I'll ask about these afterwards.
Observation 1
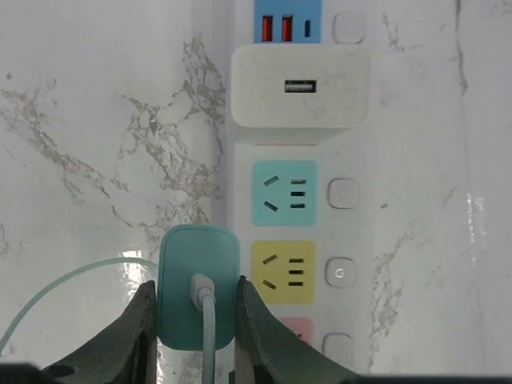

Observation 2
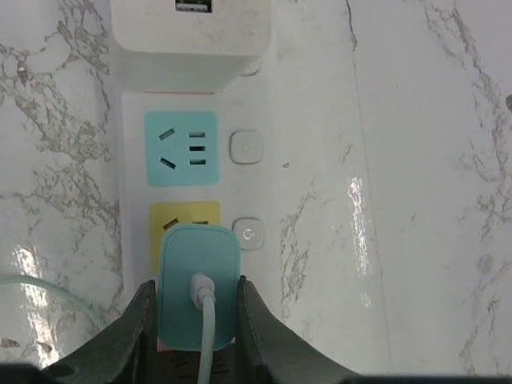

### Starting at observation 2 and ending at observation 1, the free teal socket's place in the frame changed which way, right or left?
right

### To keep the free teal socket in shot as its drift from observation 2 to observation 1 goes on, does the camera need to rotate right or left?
right

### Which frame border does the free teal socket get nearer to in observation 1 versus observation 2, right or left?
right

